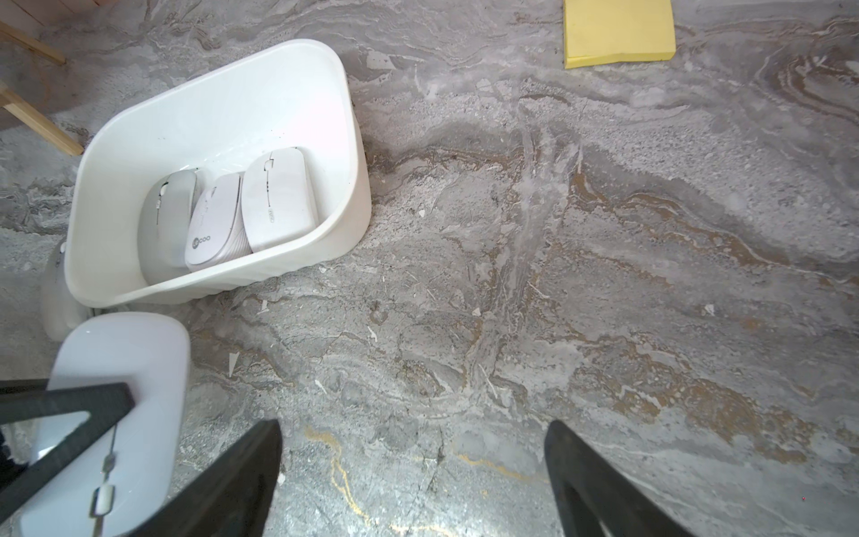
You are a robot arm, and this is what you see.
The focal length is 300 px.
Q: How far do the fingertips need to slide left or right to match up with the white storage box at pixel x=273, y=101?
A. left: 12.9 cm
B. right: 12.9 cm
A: A. left: 12.9 cm
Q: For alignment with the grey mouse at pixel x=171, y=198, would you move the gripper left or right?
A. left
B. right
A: A. left
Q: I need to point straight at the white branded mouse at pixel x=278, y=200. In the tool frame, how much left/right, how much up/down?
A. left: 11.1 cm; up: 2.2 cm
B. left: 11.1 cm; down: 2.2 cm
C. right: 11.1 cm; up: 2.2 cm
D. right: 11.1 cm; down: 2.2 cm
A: A. left: 11.1 cm; up: 2.2 cm
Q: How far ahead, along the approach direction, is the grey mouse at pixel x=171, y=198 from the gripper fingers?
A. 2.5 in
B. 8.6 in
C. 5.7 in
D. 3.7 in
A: B. 8.6 in
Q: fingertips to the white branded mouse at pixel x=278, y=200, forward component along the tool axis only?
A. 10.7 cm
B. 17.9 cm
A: B. 17.9 cm
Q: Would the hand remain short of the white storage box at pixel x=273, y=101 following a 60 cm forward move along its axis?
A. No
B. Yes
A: A. No
